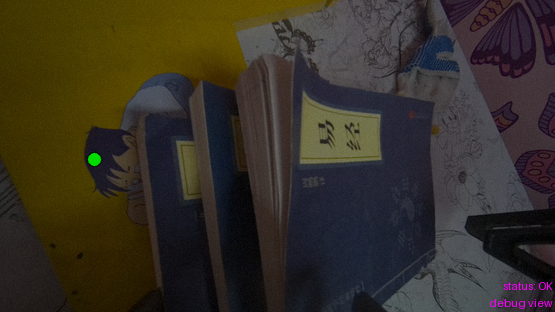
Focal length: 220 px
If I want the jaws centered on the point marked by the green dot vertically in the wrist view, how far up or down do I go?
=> up by 4.6 cm
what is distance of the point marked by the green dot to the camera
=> about 11.5 cm
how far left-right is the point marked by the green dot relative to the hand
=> left by 8.5 cm
